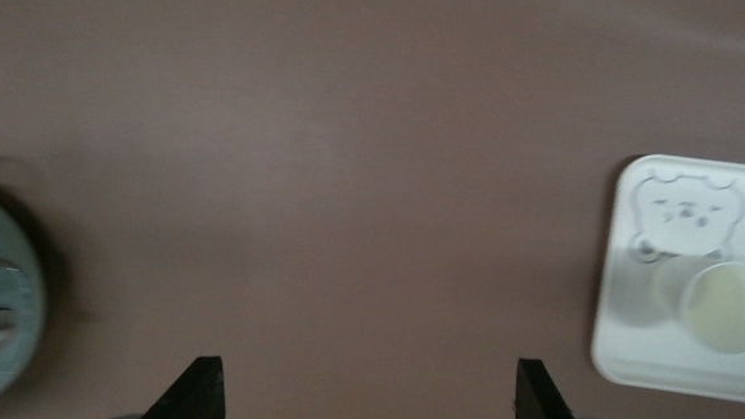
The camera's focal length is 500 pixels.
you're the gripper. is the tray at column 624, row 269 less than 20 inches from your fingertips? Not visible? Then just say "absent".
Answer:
yes
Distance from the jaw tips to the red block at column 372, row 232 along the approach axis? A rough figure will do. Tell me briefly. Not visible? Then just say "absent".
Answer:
absent
